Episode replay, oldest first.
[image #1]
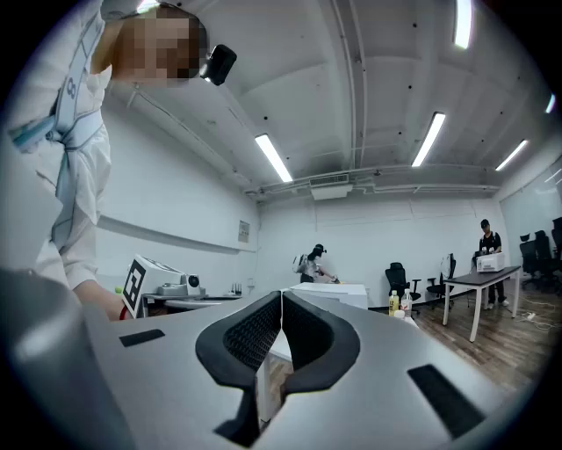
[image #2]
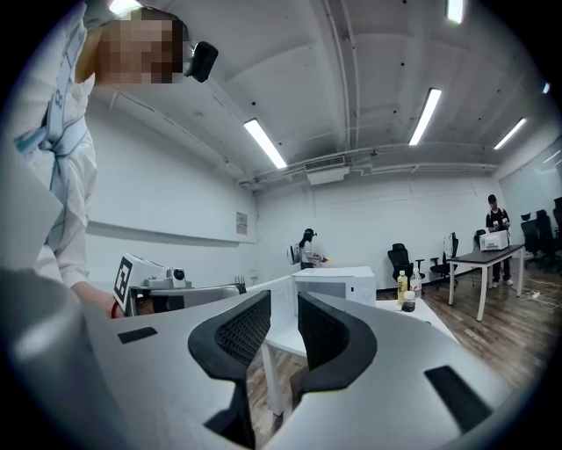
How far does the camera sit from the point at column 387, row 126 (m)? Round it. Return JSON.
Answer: {"answer_m": 2.0}
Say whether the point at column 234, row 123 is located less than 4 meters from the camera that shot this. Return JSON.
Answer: {"answer": true}
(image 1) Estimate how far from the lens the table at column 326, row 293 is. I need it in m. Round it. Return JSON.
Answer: {"answer_m": 0.6}
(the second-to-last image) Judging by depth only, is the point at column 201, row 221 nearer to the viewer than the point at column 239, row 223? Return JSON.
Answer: {"answer": true}
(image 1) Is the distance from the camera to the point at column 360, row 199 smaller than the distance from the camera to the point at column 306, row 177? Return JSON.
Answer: {"answer": false}
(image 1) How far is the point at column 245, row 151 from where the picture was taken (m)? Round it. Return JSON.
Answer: {"answer_m": 2.4}
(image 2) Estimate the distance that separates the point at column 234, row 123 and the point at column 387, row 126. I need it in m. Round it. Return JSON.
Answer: {"answer_m": 3.1}
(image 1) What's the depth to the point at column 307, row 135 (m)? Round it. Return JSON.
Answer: {"answer_m": 2.1}
